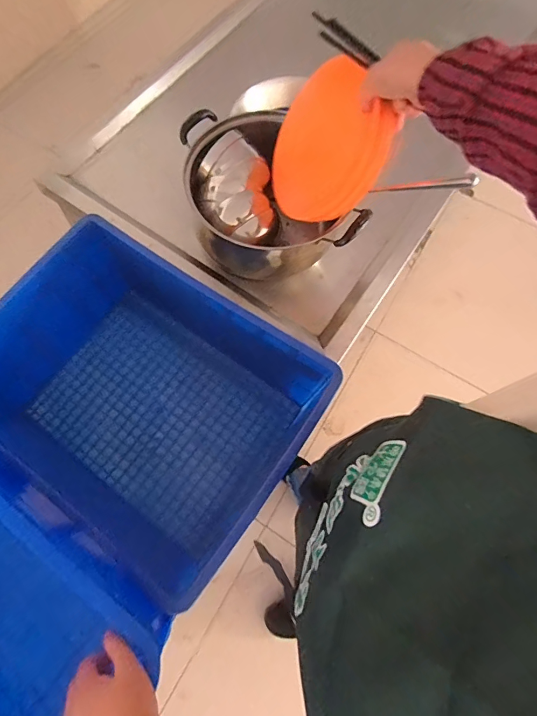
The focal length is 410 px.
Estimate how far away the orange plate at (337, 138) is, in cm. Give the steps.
Opposite edges: (367, 71), (287, 217)
Real span ≈ 24.9 cm
Span in the image = √((367 − 287)² + (217 − 71)²) = 166 px
Distance = focal length × real span ÷ span in the image = 410 × 24.9 ÷ 166 = 61.5 cm
